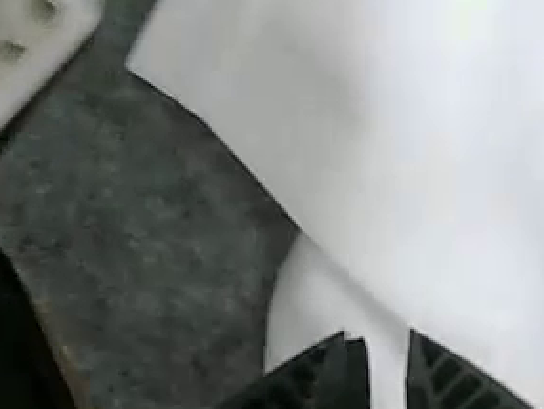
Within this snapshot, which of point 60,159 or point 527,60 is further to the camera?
point 60,159

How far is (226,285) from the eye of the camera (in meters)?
0.198

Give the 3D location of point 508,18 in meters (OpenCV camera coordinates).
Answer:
(0.044, -0.035, 0.161)

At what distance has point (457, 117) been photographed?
0.560ft

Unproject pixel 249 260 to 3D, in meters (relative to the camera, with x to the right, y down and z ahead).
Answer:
(-0.005, 0.012, 0.193)

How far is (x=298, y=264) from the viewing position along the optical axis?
0.629 ft

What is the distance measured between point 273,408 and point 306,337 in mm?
81

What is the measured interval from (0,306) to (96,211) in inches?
1.45

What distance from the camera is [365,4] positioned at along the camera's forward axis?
0.164 meters

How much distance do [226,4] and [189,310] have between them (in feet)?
0.232

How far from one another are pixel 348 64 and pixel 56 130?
0.206 ft

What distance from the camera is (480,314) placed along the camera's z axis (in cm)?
18.9

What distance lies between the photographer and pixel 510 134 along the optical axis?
0.170 m

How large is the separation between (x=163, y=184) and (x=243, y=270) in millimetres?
26

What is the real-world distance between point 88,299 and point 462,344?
3.40 inches

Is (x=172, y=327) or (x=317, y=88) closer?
(x=317, y=88)

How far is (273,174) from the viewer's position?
18.3cm

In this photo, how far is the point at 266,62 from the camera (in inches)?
6.81

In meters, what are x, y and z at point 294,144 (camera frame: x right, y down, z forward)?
(0.005, -0.012, 0.179)

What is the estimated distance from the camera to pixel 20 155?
19.2cm
